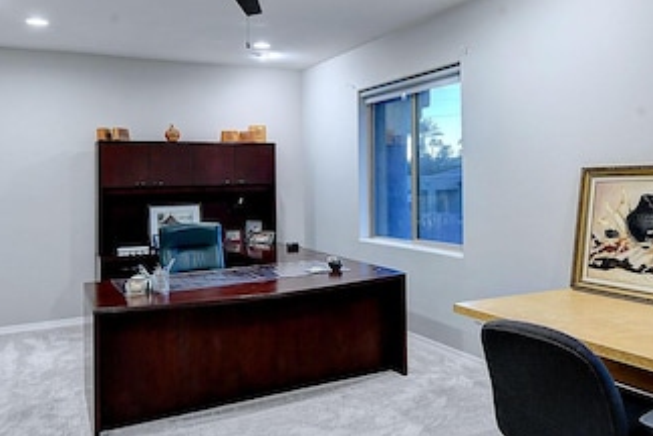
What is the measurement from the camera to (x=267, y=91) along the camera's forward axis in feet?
21.4

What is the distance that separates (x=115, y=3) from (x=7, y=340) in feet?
10.2

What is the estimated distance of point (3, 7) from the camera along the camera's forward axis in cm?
425

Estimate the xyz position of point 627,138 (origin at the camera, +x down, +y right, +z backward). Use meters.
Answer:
(-0.43, 1.63, -3.06)

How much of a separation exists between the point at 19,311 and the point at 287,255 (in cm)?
262

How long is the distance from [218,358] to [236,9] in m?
2.51

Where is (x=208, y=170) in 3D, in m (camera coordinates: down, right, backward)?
(-0.48, -1.17, -5.84)

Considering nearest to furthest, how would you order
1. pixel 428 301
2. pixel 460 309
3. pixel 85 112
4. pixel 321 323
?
pixel 460 309
pixel 321 323
pixel 428 301
pixel 85 112

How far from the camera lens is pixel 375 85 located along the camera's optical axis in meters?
5.29

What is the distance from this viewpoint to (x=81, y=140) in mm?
5711

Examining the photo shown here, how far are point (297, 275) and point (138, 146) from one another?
2468mm

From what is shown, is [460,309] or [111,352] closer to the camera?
[460,309]

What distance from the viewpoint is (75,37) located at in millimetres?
5096

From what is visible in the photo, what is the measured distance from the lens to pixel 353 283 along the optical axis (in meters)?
3.72

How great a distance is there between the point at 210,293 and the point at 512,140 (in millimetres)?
2189

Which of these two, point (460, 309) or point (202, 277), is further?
point (202, 277)

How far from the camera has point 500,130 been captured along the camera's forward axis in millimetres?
3919

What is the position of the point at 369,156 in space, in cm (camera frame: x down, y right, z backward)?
(-61, 44, -568)

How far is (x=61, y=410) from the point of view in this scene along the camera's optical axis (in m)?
3.57

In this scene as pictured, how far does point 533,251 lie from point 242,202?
3.37 meters

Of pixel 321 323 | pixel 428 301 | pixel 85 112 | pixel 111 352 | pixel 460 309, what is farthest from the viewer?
pixel 85 112

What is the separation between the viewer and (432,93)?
4939 mm

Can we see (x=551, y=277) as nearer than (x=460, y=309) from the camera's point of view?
No
